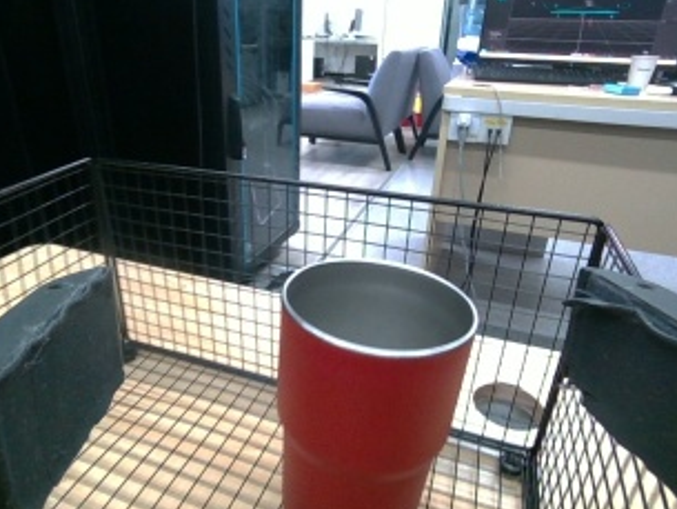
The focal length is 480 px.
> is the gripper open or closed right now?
the gripper is open.
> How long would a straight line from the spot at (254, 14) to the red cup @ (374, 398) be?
1.62m
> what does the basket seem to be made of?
black metal wire
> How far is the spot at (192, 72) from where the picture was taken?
1.24m
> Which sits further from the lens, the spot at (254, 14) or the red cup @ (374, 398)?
The spot at (254, 14)
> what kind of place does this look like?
an office or lab
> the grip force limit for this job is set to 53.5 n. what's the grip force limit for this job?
the grip force limit is 53.5 n.
